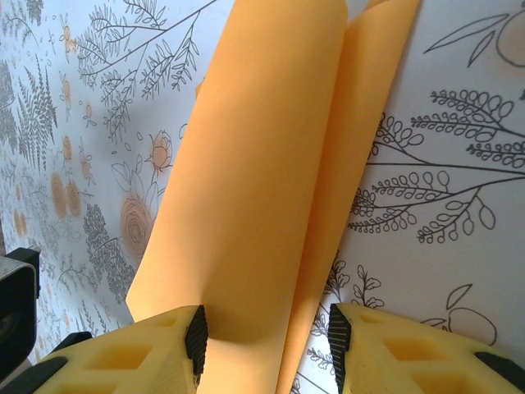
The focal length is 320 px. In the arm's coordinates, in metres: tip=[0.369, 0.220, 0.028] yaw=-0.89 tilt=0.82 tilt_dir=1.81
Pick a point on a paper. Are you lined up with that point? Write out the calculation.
Paper: pixel (225, 246)
Going straight down, the gripper lands at: (269, 318)
Error right in the image ~ -0.009 m
Error up in the image ~ 0.023 m
Image right, in the arm's axes = (cos(yaw), sin(yaw)) = (cos(-0.89), sin(-0.89)) = (0.629, -0.777)
Image up, in the arm's axes = (-sin(yaw), cos(yaw)) = (0.777, 0.629)
Move = error right * image right + error up * image up = -0.009 * (0.629, -0.777) + 0.023 * (0.777, 0.629) = (0.012, 0.021) m
New position = tip + move = (0.369, 0.220) + (0.012, 0.021) = (0.381, 0.241) m
Distance to move = sqrt(0.012**2 + 0.021**2) = 0.024 m
Lined up (within 0.02 m)? 0.024 >= 0.02, so no
